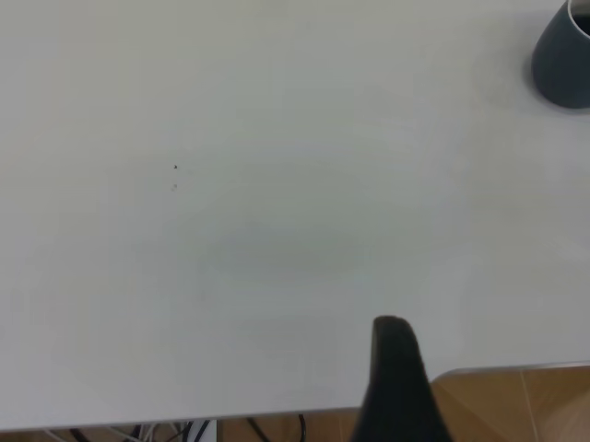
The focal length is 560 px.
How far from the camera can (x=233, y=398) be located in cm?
45.2

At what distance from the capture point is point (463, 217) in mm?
517

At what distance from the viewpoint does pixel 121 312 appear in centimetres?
48.2

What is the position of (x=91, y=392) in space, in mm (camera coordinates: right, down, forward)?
(-167, 132, 455)

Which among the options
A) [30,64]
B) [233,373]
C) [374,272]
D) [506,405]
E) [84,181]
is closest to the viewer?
[233,373]

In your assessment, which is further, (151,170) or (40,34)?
(40,34)

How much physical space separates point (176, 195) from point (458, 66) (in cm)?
31.8

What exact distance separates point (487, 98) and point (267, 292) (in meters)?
0.299

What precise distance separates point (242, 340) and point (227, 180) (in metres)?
0.156

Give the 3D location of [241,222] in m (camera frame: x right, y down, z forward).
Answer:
(-0.054, -0.005, 0.517)

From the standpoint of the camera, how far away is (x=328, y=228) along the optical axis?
1.684ft

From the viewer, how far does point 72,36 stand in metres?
0.612

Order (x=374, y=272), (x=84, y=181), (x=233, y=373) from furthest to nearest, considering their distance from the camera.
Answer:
(x=84, y=181)
(x=374, y=272)
(x=233, y=373)

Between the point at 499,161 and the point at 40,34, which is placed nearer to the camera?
the point at 499,161

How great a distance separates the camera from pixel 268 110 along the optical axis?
0.570 m

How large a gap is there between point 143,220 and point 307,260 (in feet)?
0.509

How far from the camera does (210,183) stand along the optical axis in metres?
0.534

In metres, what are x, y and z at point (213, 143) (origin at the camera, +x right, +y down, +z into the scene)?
(-0.086, -0.083, 0.554)

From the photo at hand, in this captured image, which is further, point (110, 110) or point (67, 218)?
point (110, 110)

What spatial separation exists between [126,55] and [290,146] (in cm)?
20.8

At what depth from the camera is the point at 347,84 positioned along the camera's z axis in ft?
1.913

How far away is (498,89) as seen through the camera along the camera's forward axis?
0.578 meters

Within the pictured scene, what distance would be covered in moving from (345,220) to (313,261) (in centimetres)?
4.9
